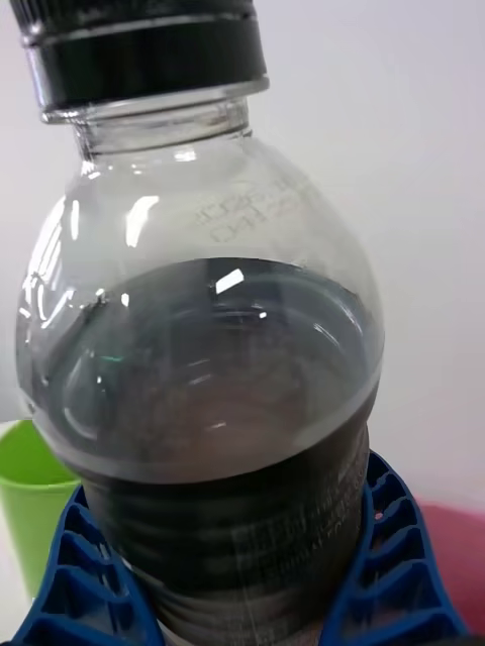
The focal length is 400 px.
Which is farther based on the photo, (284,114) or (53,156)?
(53,156)

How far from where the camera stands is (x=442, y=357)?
1.056ft

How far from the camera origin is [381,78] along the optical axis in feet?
0.965

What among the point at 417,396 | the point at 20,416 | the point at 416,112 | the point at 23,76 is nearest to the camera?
the point at 416,112

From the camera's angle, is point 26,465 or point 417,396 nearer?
point 417,396

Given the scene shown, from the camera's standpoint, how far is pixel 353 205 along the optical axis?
33.0cm

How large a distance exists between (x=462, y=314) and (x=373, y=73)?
19.6cm

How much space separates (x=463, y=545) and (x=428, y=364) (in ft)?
0.443

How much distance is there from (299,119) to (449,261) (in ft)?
0.561

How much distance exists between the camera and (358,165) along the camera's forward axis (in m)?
0.318

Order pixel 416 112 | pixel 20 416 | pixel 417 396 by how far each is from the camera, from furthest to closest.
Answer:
1. pixel 20 416
2. pixel 417 396
3. pixel 416 112

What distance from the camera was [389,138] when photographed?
301 mm

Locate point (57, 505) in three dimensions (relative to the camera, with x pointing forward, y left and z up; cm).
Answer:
(31.4, 14.5, -14.3)

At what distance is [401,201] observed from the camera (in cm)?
30.9

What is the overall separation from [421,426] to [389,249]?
156 mm

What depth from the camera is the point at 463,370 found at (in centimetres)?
31.6

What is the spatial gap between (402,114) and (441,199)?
6.9 cm

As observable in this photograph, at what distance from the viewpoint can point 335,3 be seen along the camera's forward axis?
0.299m

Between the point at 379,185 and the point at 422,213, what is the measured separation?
0.040 meters

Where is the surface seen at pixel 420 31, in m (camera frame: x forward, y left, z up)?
(0.279, -0.130, 0.210)

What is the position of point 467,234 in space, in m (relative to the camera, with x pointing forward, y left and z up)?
(0.298, -0.173, 0.069)

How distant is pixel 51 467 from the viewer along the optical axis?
0.427m
